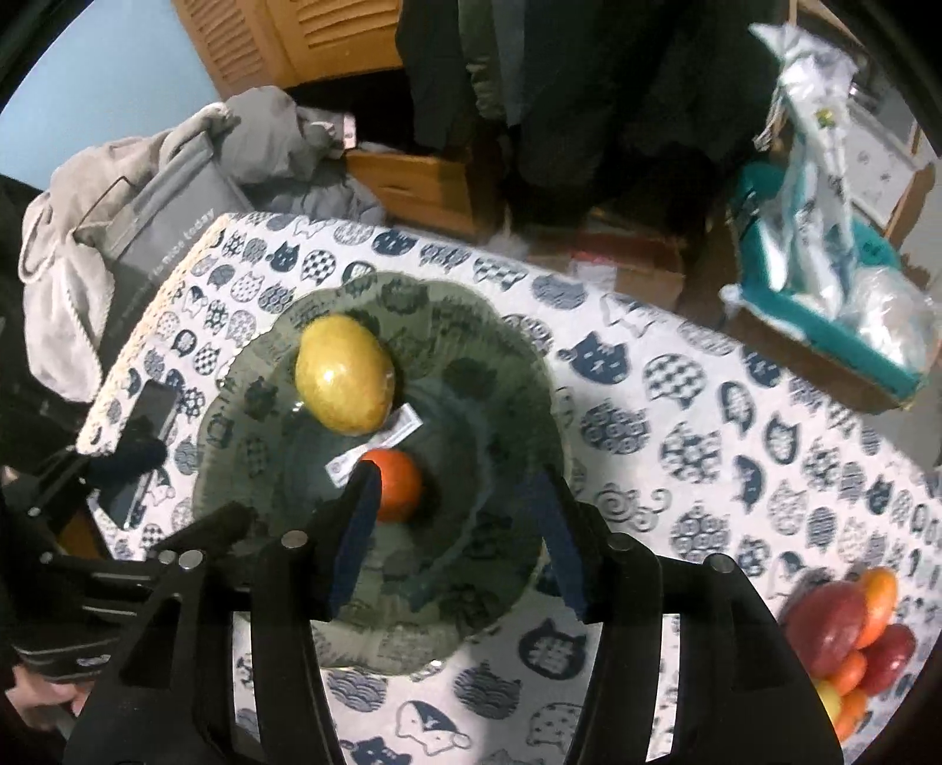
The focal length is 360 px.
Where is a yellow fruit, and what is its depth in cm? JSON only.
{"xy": [345, 378], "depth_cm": 20.7}
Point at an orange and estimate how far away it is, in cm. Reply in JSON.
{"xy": [400, 476], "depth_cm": 19.6}
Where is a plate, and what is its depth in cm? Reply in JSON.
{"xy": [443, 575], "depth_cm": 19.5}
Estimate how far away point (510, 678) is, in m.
0.148
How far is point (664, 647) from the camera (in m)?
0.135
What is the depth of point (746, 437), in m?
0.176
